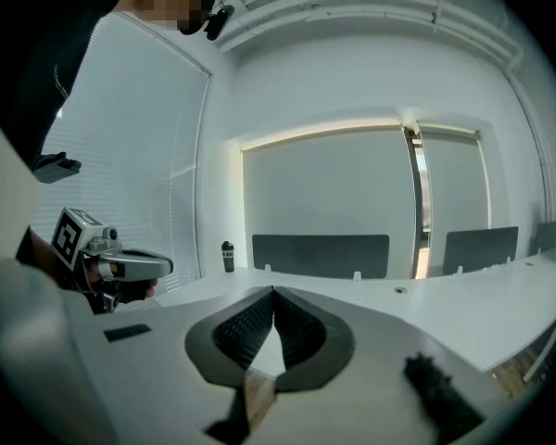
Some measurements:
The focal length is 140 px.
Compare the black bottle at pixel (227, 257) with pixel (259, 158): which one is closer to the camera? The black bottle at pixel (227, 257).
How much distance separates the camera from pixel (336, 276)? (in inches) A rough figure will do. 28 in.
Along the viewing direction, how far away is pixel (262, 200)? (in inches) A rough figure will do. 43 in.
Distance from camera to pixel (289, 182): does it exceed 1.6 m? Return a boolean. False
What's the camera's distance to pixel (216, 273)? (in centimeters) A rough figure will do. 89 cm.
